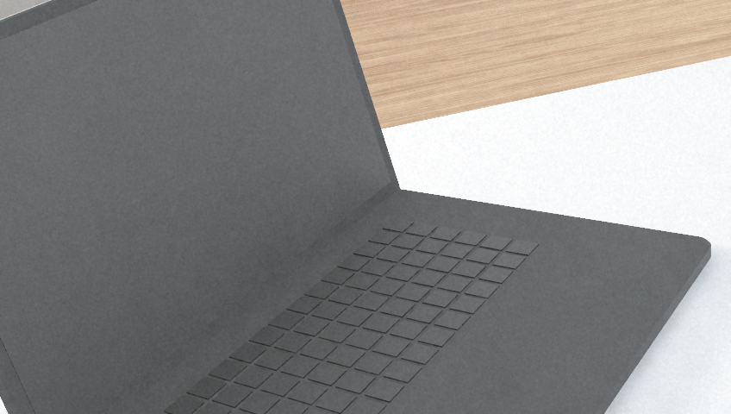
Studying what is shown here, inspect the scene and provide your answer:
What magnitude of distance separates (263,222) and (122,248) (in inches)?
4.57

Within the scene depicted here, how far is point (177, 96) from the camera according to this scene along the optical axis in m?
0.666

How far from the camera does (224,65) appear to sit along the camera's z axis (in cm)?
69.9

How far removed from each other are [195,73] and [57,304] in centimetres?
17.0

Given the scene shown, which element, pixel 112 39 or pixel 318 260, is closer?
pixel 112 39

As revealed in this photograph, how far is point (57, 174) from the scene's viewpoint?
1.952 ft

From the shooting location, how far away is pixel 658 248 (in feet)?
2.328

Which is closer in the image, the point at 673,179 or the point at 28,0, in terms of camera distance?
the point at 673,179

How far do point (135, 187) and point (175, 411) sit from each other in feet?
0.420

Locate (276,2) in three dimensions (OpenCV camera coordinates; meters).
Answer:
(-0.059, -0.135, 0.740)

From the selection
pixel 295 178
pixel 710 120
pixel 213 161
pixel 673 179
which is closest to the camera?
pixel 213 161

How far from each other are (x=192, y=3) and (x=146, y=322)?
0.195 meters

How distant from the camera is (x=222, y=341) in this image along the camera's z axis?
0.673m

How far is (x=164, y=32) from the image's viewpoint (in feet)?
2.167

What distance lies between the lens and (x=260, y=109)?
72.2 cm

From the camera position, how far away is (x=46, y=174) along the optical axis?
590mm

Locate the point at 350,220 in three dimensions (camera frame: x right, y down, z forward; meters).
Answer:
(-0.011, 0.009, 0.790)
